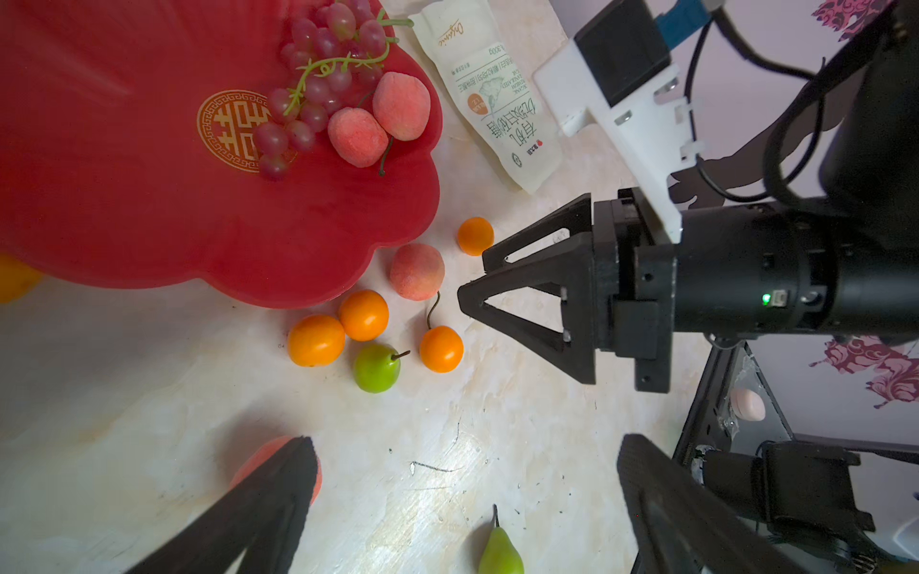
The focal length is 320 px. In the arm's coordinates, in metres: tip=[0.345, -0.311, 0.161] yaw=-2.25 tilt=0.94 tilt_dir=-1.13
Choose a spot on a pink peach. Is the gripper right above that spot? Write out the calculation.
Pink peach: at (400, 96)
Going straight down, the gripper lands at: (345, 427)
Offset right in the image ~ -0.002 m
Offset up in the image ~ 0.200 m
Image right, in the arm's axes = (cos(yaw), sin(yaw)) = (cos(-2.25), sin(-2.25)) = (-0.628, -0.778)
Image up, in the arm's axes = (-sin(yaw), cos(yaw)) = (0.778, -0.628)
Move = offset right * image right + offset up * image up = -0.002 * (-0.628, -0.778) + 0.200 * (0.778, -0.628) = (0.157, -0.124) m
Target = tip + move = (0.345, -0.311) + (0.157, -0.124) = (0.502, -0.435) m
Distance to move = sqrt(0.157**2 + (-0.124)**2) = 0.200 m
Lined up (within 0.02 m)? 0.200 >= 0.02, so no
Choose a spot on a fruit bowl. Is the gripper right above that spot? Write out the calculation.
Fruit bowl: at (139, 200)
Going straight down, the gripper lands at: (345, 427)
Offset right in the image ~ -0.127 m
Offset up in the image ~ 0.112 m
Image right, in the arm's axes = (cos(yaw), sin(yaw)) = (cos(-2.25), sin(-2.25)) = (-0.628, -0.778)
Image up, in the arm's axes = (-sin(yaw), cos(yaw)) = (0.778, -0.628)
Move = offset right * image right + offset up * image up = -0.127 * (-0.628, -0.778) + 0.112 * (0.778, -0.628) = (0.167, 0.028) m
Target = tip + move = (0.345, -0.311) + (0.167, 0.028) = (0.512, -0.283) m
Distance to move = sqrt(0.167**2 + 0.028**2) = 0.169 m
Lined up (within 0.02 m)? 0.169 >= 0.02, so no
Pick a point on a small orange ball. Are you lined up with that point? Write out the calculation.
Small orange ball: at (362, 314)
Going straight down, the gripper lands at: (345, 427)
Offset right in the image ~ -0.004 m
Offset up in the image ~ 0.065 m
Image right, in the arm's axes = (cos(yaw), sin(yaw)) = (cos(-2.25), sin(-2.25)) = (-0.628, -0.778)
Image up, in the arm's axes = (-sin(yaw), cos(yaw)) = (0.778, -0.628)
Move = offset right * image right + offset up * image up = -0.004 * (-0.628, -0.778) + 0.065 * (0.778, -0.628) = (0.053, -0.038) m
Target = tip + move = (0.345, -0.311) + (0.053, -0.038) = (0.398, -0.349) m
Distance to move = sqrt(0.053**2 + (-0.038)**2) = 0.065 m
Lined up (within 0.02 m)? 0.065 >= 0.02, so no
